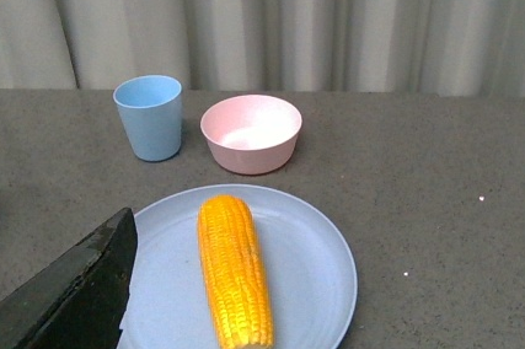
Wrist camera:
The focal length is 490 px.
Operator: What's the straight-line gap from fingertip to the corn, in mm? Number only.
Robot: 301
